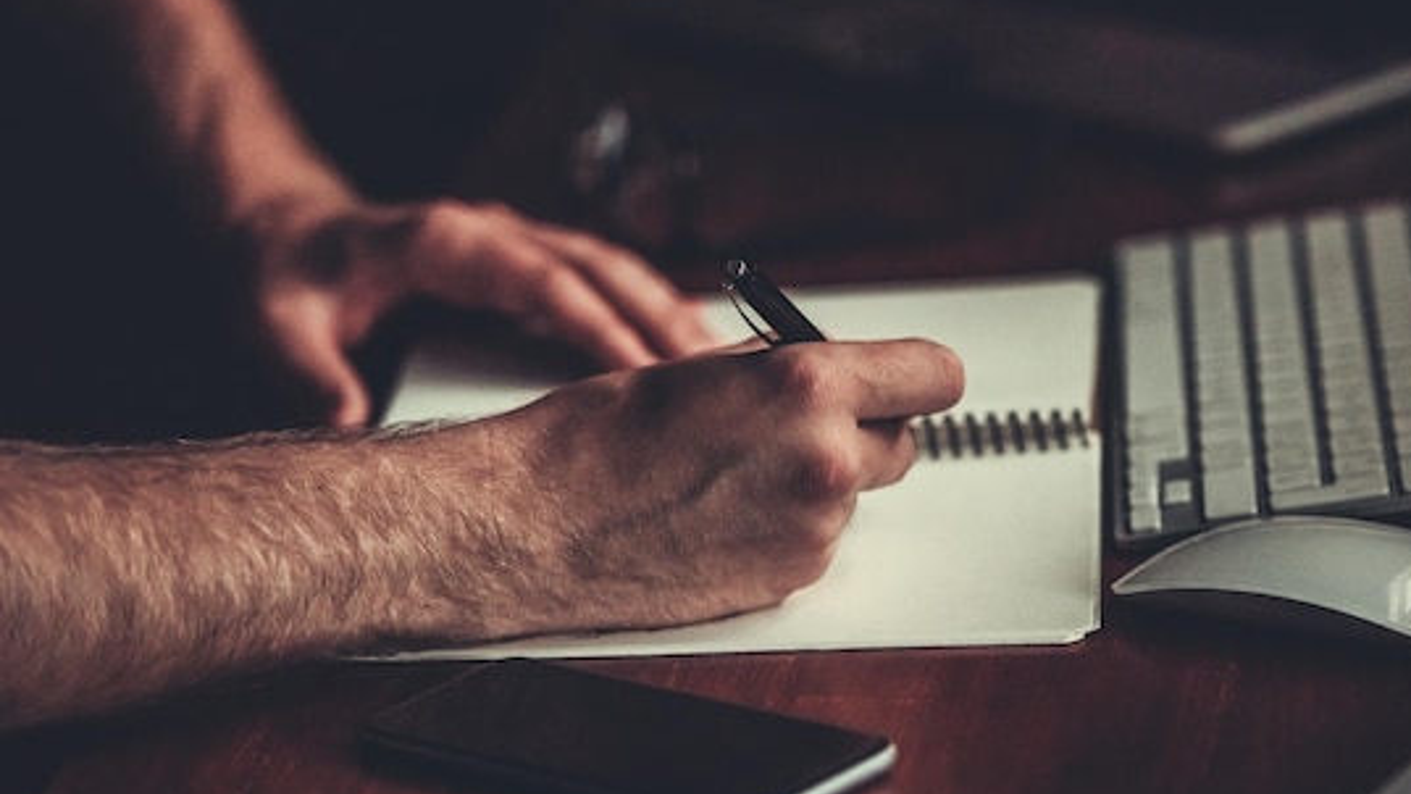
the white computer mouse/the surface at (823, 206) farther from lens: The surface at (823, 206)
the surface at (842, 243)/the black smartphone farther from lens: The surface at (842, 243)
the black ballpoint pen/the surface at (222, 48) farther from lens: The surface at (222, 48)
